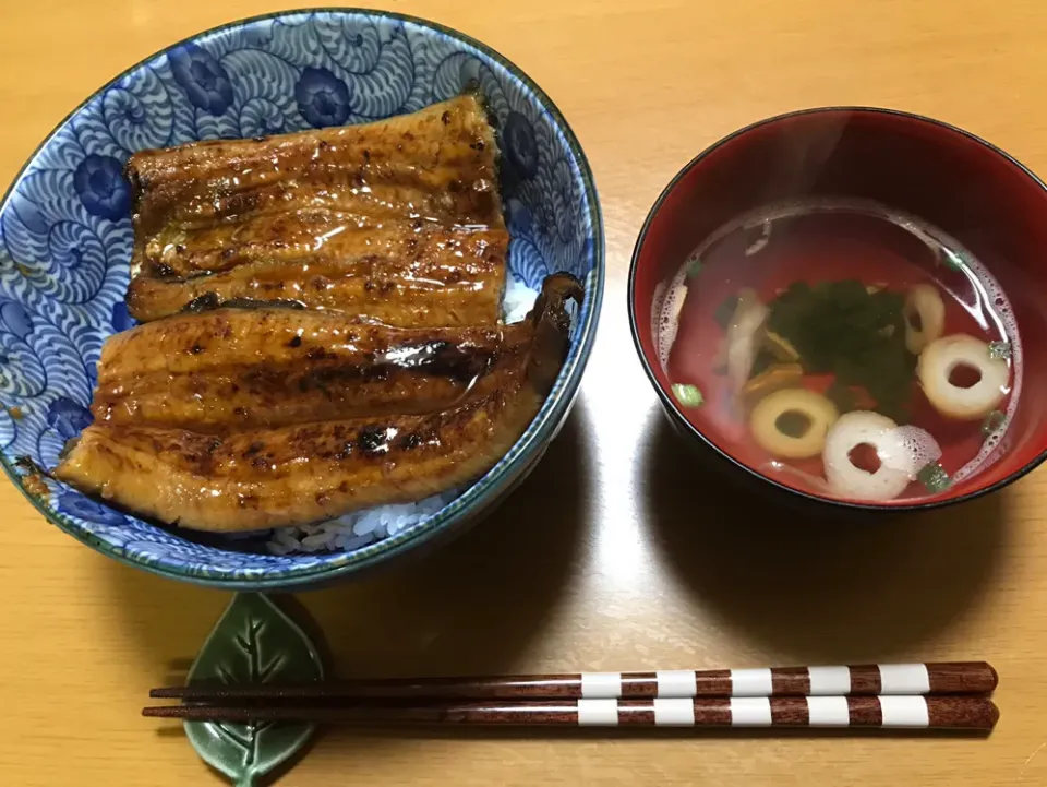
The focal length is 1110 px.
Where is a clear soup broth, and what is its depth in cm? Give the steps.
Pixel: (843, 349)
Edges: (657, 294), (1017, 402)
Span in the image = sqrt((1017 - 657)**2 + (402 - 294)**2) = 376 px
Real span ~ 10.4 cm
Depth = focal length * real span / span in the image = 1110 * 10.4 / 376 = 30.7 cm
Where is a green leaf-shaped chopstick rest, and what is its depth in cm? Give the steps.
Pixel: (251, 660)
Edges: (240, 785), (262, 595)
Span in the image = sqrt((262 - 240)**2 + (785 - 595)**2) = 191 px
Real span ~ 5.1 cm
Depth = focal length * real span / span in the image = 1110 * 5.1 / 191 = 29.6 cm
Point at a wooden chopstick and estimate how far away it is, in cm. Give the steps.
Pixel: (633, 715)
Edges: (148, 715), (993, 715)
Span in the image = 993 - 148 = 845 px
Real span ~ 21.0 cm
Depth = focal length * real span / span in the image = 1110 * 21.0 / 845 = 27.6 cm
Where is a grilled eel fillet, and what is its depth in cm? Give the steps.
Pixel: (321, 453)
Edges: (63, 479), (548, 392)
Span in the image = sqrt((548 - 63)**2 + (479 - 392)**2) = 493 px
Real span ~ 12.3 cm
Depth = focal length * real span / span in the image = 1110 * 12.3 / 493 = 27.7 cm
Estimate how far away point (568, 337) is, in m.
0.270
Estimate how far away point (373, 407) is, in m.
0.288
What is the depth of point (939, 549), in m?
0.295
